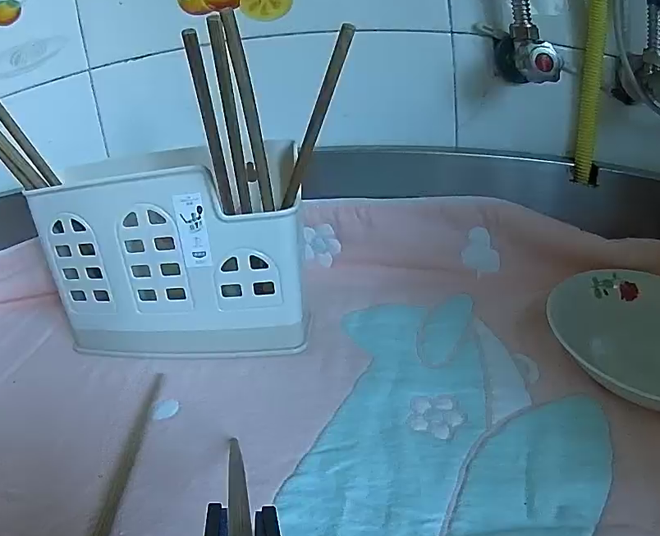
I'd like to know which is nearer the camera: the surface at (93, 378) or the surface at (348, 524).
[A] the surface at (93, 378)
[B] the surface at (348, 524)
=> B
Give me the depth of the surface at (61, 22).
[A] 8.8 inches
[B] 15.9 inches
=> B
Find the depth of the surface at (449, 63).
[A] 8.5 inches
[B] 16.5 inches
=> B
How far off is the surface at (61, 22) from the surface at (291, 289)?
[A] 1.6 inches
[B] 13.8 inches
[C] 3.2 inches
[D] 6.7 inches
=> B
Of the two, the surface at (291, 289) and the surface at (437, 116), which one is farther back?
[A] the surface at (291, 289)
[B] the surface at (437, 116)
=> B
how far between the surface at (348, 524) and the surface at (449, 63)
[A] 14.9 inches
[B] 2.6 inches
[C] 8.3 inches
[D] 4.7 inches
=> A
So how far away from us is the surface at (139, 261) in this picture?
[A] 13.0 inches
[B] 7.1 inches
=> A
